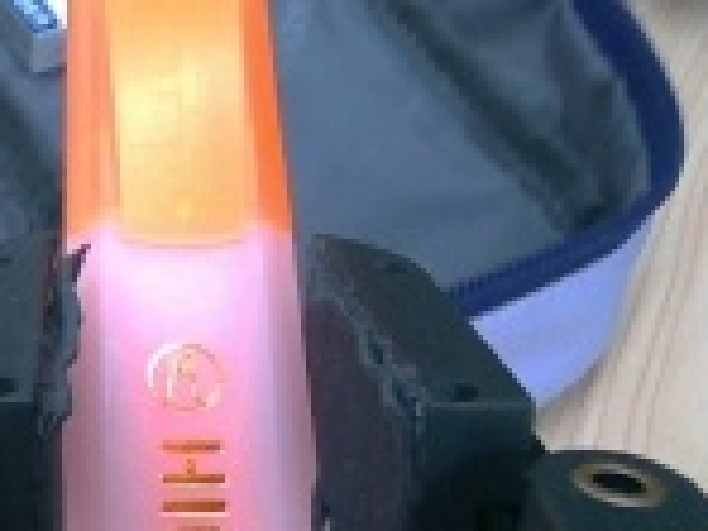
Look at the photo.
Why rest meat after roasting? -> Resting lets the juices settle back through the meat so fewer run out when it is cut.
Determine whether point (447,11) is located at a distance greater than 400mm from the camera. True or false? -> false
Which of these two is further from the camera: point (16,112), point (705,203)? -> point (705,203)
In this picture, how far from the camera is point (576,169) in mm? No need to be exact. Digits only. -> 224
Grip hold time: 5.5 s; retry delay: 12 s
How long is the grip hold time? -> 5.5 s
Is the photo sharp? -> No, the photo is blurry and low in detail.
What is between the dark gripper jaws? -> An orange and pale pink highlighter-like object is between the jaws.
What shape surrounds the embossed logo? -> The embossed logo is surrounded by a circle.
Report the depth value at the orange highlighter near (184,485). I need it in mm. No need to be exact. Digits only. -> 90
